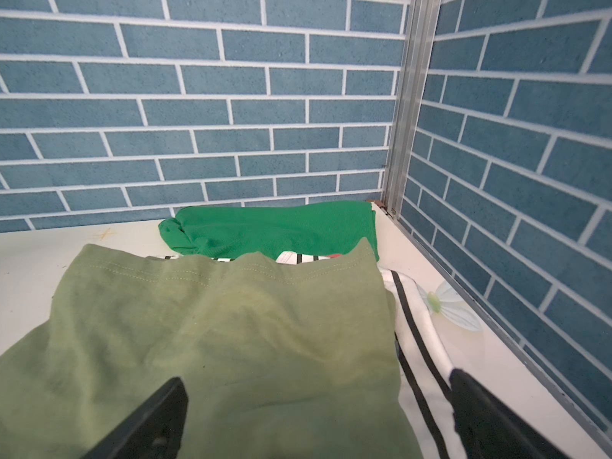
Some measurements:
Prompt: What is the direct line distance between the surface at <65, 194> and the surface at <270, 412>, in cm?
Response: 50.2 centimeters

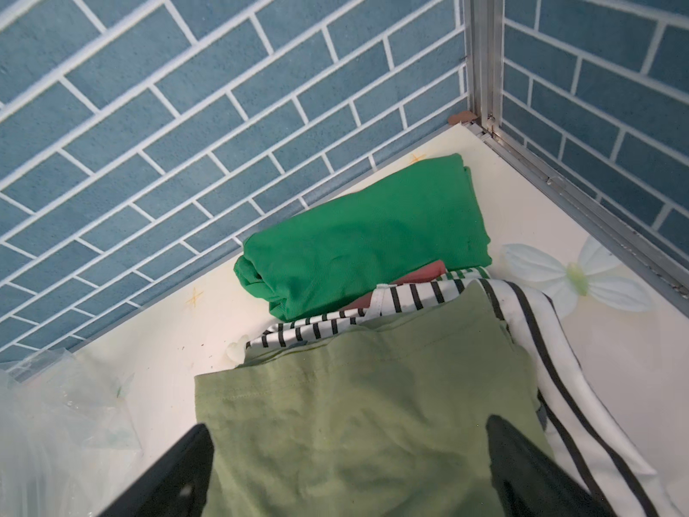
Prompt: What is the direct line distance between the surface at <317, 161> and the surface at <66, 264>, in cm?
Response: 38.7 centimeters

